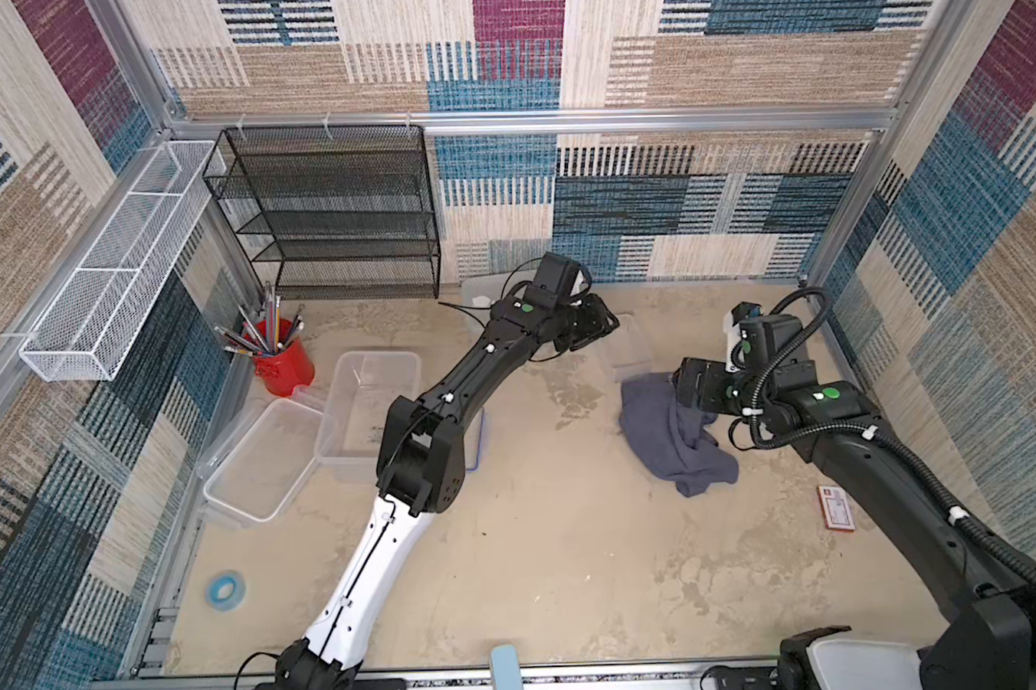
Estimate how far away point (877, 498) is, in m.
0.511
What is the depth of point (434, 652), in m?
0.796
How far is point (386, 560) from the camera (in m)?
0.669
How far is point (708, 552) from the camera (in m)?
0.878
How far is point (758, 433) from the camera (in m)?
0.612
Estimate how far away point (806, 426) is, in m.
0.571
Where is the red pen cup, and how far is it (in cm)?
(283, 369), 100.5 cm
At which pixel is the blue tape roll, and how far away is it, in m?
(225, 591), 0.847 m
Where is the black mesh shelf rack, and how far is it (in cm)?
(331, 220), 113.7 cm
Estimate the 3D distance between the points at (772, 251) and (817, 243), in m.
0.085
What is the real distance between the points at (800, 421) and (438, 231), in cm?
76.2
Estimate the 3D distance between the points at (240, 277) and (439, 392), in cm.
69.7
